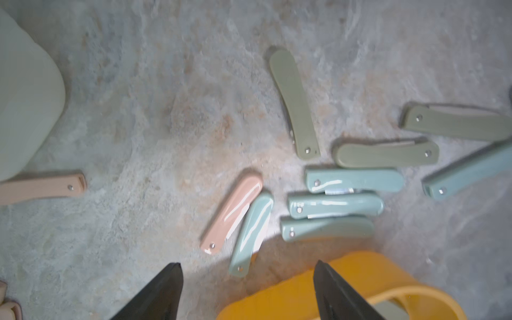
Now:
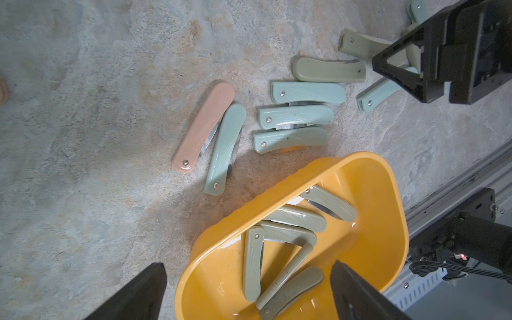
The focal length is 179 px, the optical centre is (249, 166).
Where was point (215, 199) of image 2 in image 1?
[239, 278]
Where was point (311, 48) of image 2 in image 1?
[359, 128]
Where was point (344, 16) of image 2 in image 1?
[412, 85]
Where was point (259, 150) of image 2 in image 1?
[286, 239]
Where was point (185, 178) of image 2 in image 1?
[212, 255]
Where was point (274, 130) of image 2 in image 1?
[305, 218]
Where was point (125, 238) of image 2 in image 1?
hidden
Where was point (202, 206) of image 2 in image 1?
[227, 281]
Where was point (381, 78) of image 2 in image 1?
[465, 155]
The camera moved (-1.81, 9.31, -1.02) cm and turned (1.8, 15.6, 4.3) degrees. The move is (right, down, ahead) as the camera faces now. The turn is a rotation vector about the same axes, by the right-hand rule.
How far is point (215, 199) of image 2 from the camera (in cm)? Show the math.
In image 1: (239, 278)
Lens distortion: small, but non-square pixels can throw off triangulation
Depth ≈ 20.5 cm
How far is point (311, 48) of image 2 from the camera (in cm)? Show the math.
In image 1: (359, 128)
Lens distortion: small, but non-square pixels can throw off triangulation
Depth ≈ 20.6 cm
